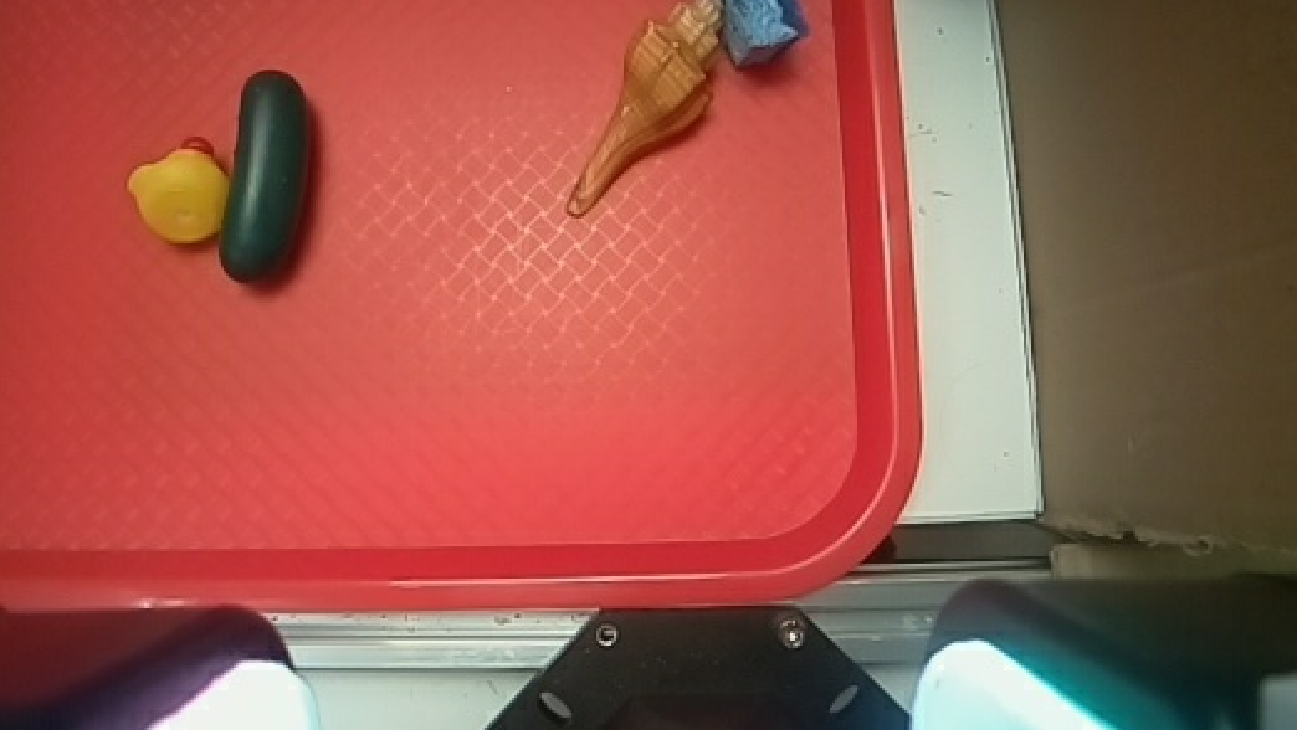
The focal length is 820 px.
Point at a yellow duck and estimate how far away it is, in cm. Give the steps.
Pixel: (177, 194)
Endpoints: (142, 220), (228, 175)
Size in pixels = sqrt((228 - 142)^2 + (220 - 175)^2) = 97 px
Physical size: about 3.4 cm
Depth = focal length * physical size / size in pixels = 820 * 3.4 / 97 = 28.7 cm
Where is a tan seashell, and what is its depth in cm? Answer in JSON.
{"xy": [647, 112], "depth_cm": 28.9}
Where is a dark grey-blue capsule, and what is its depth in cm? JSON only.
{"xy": [272, 175], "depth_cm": 28.2}
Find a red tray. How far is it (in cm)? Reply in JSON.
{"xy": [475, 405], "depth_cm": 29.3}
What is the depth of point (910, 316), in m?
0.28
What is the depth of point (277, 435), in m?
0.29
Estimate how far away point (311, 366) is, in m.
0.29
